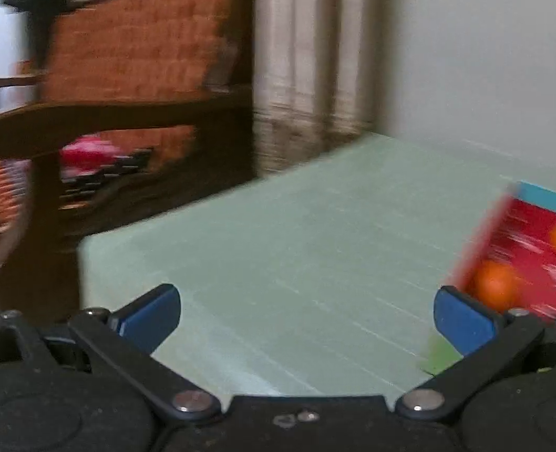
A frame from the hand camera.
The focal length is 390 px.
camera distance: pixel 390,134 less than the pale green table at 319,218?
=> No.
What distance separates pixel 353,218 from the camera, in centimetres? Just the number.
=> 39.3
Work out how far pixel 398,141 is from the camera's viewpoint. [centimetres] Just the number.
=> 63.8
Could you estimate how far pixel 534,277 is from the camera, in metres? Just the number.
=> 0.290
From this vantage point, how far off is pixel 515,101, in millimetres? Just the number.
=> 511
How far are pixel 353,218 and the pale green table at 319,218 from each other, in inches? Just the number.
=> 1.4
